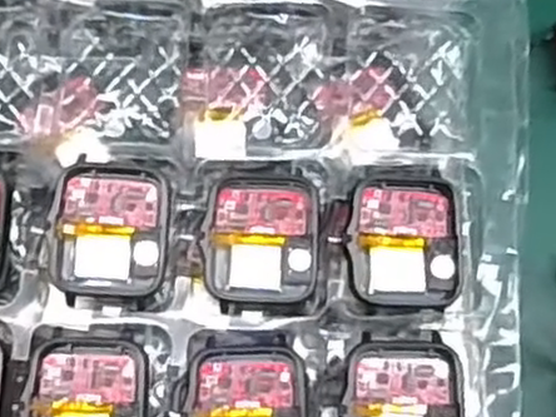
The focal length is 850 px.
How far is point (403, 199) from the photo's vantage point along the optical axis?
283 mm

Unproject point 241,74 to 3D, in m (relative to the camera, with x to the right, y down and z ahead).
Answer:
(-0.013, -0.047, 0.299)

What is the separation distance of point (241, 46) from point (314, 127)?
3.9 cm

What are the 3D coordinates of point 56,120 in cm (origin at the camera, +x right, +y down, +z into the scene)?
(-7.7, -3.1, 29.7)

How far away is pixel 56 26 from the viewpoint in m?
0.301

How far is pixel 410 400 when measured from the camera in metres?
0.270

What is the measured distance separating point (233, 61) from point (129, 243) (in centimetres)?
7.4

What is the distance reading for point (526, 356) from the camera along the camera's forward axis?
15.30 inches

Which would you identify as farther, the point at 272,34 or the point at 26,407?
the point at 272,34

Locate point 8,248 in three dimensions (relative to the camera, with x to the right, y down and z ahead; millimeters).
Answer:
(-89, 13, 278)

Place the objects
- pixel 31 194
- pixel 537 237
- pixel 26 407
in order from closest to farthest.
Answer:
1. pixel 26 407
2. pixel 31 194
3. pixel 537 237

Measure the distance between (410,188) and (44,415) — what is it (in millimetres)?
138

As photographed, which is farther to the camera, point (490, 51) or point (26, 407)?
point (490, 51)

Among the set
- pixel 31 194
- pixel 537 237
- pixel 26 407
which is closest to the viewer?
pixel 26 407

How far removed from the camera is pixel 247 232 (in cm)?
28.4

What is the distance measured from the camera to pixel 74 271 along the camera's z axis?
27.6 centimetres

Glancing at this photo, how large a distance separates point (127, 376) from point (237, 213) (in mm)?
64

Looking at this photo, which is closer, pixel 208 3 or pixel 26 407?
pixel 26 407

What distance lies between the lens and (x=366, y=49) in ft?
0.994

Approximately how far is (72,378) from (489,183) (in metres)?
0.150

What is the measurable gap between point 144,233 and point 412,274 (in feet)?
0.291

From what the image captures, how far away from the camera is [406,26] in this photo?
30.2 cm

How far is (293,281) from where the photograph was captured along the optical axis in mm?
279
